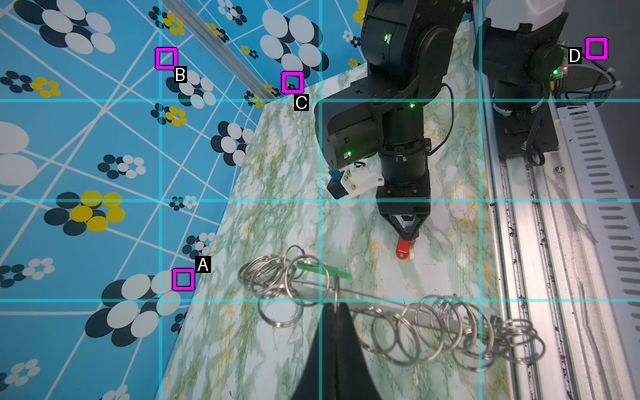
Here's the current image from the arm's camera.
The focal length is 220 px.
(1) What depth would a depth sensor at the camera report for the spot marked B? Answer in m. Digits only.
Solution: 0.640
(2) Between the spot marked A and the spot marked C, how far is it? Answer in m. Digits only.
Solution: 0.710
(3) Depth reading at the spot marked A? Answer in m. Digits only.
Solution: 0.641
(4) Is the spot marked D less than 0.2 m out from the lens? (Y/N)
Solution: N
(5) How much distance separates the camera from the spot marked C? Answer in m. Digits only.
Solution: 0.852
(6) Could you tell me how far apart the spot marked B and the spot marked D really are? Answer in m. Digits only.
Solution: 0.949
